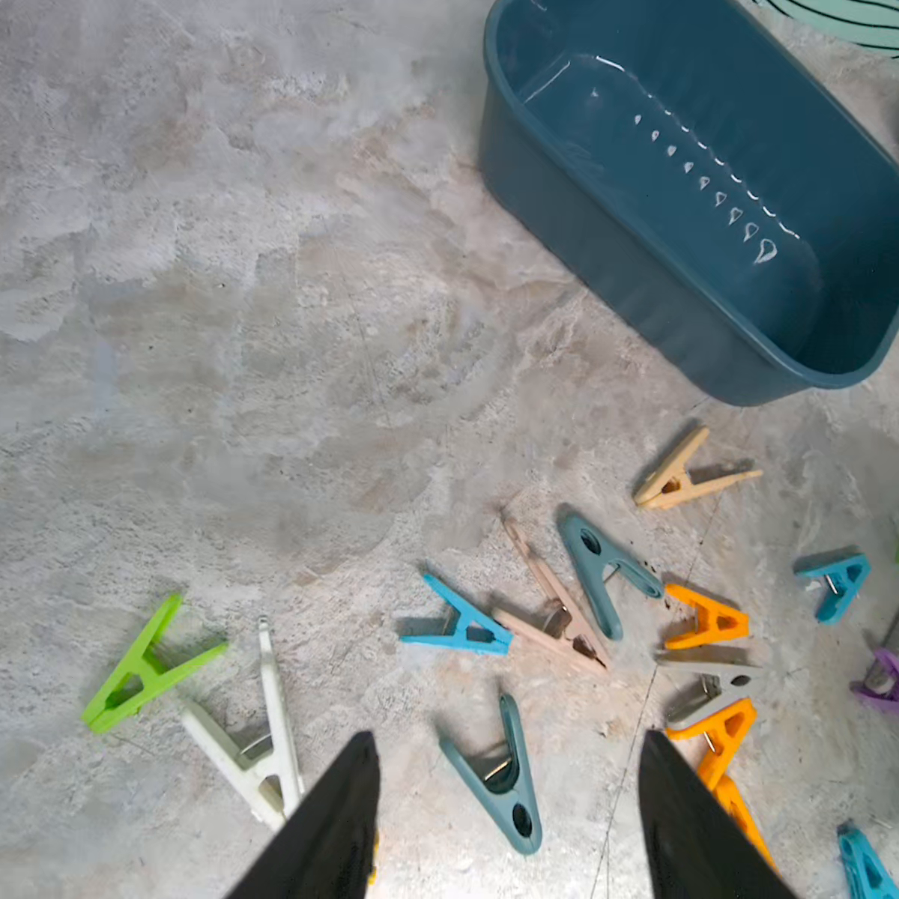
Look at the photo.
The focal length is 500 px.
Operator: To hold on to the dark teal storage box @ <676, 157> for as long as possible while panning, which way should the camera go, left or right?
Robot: right
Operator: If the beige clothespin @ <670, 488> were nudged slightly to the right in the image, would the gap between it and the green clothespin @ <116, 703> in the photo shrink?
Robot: no
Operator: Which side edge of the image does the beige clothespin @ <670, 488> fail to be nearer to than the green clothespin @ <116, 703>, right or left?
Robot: left
